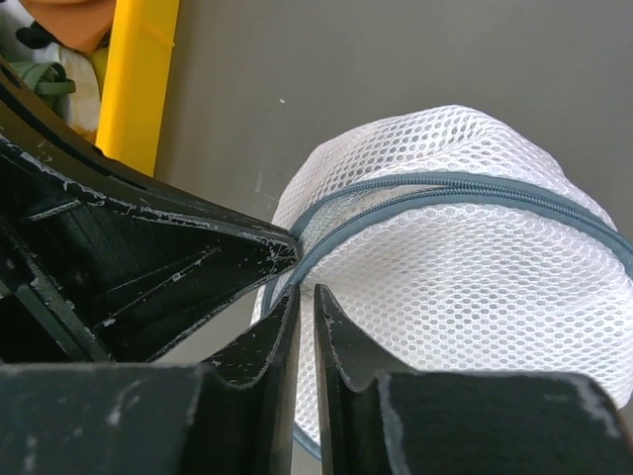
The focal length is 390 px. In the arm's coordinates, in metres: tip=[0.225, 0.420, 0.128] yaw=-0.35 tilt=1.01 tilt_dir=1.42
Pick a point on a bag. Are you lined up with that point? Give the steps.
Bag: pixel (475, 287)
Spot straight below the gripper: (317, 292)
Error right in the image ≈ 0.063 m
Error up in the image ≈ 0.003 m
Image right, in the arm's axes = (cos(yaw), sin(yaw)) = (cos(-0.35), sin(-0.35)) = (0.939, -0.343)
Image up, in the arm's axes = (-sin(yaw), cos(yaw)) = (0.343, 0.939)
Move = error right * image right + error up * image up = 0.063 * (0.939, -0.343) + 0.003 * (0.343, 0.939) = (0.060, -0.019) m
Target = tip + move = (0.225, 0.420) + (0.060, -0.019) = (0.285, 0.401) m
Length of the move = sqrt(0.060^2 + (-0.019)^2) = 0.063 m
Lined up (within 0.02 m)? 0.063 >= 0.02, so no
